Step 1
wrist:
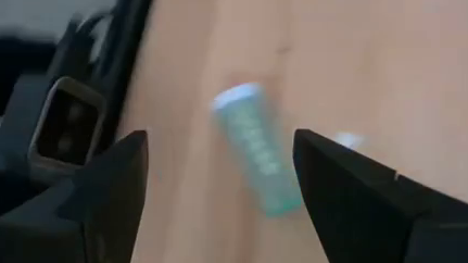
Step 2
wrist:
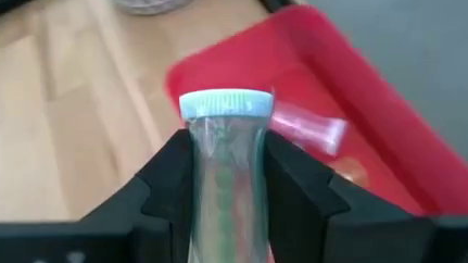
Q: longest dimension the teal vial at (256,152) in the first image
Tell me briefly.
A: Probably 2.9 inches.
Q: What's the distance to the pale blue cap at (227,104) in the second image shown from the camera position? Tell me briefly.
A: 3.6 inches, roughly.
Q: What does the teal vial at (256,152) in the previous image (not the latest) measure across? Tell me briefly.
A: 0.9 inches, roughly.
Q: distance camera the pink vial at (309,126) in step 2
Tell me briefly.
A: That's 9.9 inches.
